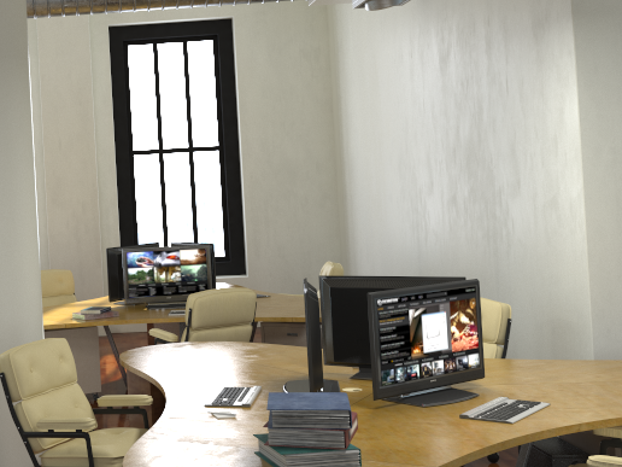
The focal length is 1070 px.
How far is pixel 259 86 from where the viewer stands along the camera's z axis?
45.6 ft

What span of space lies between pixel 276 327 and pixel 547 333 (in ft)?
7.42

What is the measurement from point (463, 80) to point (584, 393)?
4022mm

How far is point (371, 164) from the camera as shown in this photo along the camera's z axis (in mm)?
12336

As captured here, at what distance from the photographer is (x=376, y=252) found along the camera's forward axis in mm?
12394

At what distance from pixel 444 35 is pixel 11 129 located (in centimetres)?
419

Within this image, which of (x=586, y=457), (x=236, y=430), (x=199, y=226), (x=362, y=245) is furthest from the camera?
(x=199, y=226)

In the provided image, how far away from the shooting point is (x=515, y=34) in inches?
322

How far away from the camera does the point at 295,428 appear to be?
4332 mm

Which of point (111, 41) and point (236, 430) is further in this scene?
point (111, 41)

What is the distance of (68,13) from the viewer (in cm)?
951

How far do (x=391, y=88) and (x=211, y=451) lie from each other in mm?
7318

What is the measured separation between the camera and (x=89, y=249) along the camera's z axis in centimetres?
1334

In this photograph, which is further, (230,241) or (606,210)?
(230,241)

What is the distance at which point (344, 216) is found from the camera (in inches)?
544

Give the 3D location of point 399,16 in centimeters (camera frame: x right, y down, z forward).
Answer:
(82, -210, 1090)

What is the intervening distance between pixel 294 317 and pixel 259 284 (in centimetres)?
506

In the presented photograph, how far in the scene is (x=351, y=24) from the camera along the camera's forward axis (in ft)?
42.0

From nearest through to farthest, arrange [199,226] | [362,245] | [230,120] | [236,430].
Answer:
[236,430] → [362,245] → [230,120] → [199,226]

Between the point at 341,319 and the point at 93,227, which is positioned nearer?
the point at 341,319

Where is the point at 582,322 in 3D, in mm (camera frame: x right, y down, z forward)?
(1621, 545, 7483)

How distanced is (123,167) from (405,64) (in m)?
4.45

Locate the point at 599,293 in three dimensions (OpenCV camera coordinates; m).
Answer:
(1.69, 0.36, 7.37)
